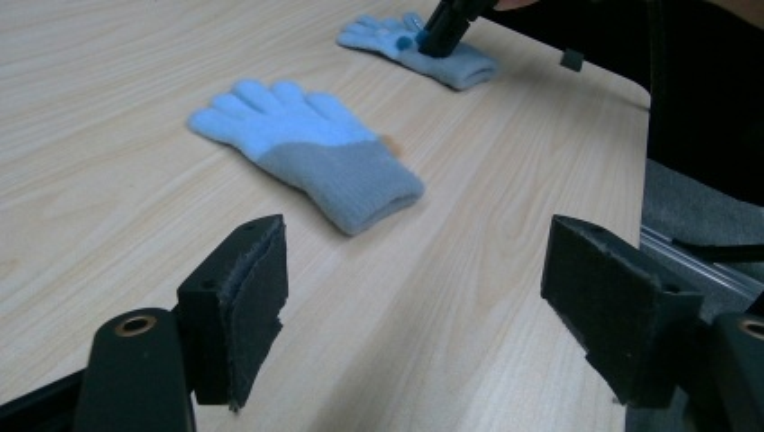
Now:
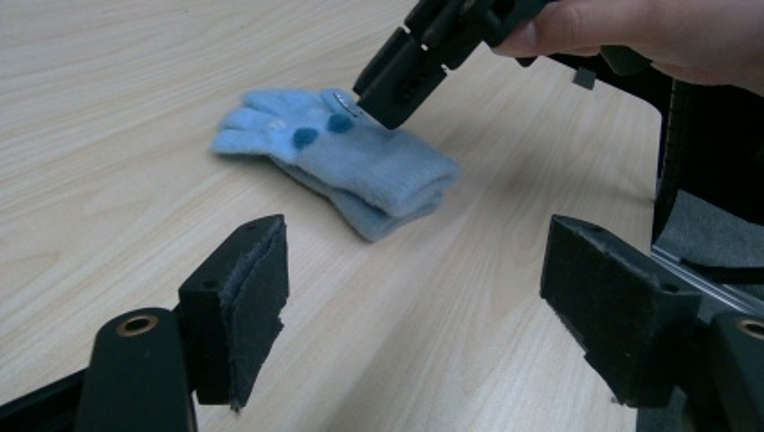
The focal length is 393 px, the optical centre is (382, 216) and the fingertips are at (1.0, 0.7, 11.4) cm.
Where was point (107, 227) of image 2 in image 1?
[69, 231]
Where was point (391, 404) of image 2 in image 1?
[372, 407]
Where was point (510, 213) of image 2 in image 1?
[496, 202]
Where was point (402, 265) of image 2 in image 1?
[383, 260]
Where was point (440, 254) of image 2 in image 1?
[423, 247]
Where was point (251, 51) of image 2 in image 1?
[225, 40]
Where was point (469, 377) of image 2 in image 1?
[453, 375]
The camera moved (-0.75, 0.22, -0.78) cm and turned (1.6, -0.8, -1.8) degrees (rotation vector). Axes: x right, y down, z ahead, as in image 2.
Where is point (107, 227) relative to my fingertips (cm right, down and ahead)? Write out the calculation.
Same point in image 1: (69, 231)
Lens distortion: small
Corrected for the turn = (69, 231) rotated by (-1.6, 0.8, 1.8) degrees = (77, 232)
Parallax in x = 77 - 107 = -30 px
Pixels from centre = 77 - 382 = -305 px
Depth = (focal length * move right - pixels from centre * move ahead) / parallax = (393 * (-0.75) - (-305) * (-0.78)) / (-30) = (-294.75 - 237.9) / (-30) = -532.65 / (-30) = 17.8 cm
Right of the camera = (x - centre x) * depth / focal length = (107 - 382) * 17.8 / 393 = -12.5 cm
Down from the camera = (y - centre y) * depth / focal length = (227 - 216) * 17.8 / 393 = 0.5 cm
From the fingertips = (right, down, depth) - fingertips = (-12.5, 0.5, 17.8) - (1.0, 0.7, 11.4) = (-13.5, -0.2, 6.4) cm
Between the fingers? no
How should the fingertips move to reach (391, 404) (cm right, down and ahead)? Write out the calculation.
Same point in image 1: (372, 407)
Lens distortion: small
Corrected for the turn = (372, 407) rotated by (-1.6, 0.8, 1.8) degrees = (371, 420)
Parallax in x = 371 - 391 = -20 px
Pixels from centre = 371 - 382 = -11 px
Depth = (focal length * move right - pixels from centre * move ahead) / parallax = (393 * (-0.75) - (-11) * (-0.78)) / (-20) = (-294.75 - 8.58) / (-20) = -303.33 / (-20) = 15.2 cm
Right of the camera = (x - centre x) * depth / focal length = (391 - 382) * 15.2 / 393 = 0.3 cm
Down from the camera = (y - centre y) * depth / focal length = (404 - 216) * 15.2 / 393 = 7.3 cm
From the fingertips = (right, down, depth) - fingertips = (0.3, 7.3, 15.2) - (1.0, 0.7, 11.4) = (-0.7, 6.6, 3.8) cm
Between the fingers? no
